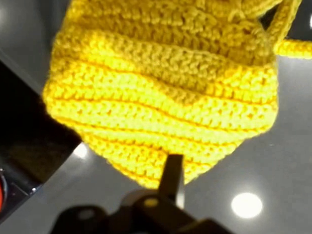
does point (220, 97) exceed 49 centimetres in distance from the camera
no

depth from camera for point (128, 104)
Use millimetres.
about 279 millimetres

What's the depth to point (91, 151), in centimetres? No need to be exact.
about 35 centimetres

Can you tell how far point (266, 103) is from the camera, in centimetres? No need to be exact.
about 24 centimetres

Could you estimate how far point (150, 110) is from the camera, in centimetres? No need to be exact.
about 28 centimetres

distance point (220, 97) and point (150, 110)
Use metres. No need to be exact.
about 0.06 metres

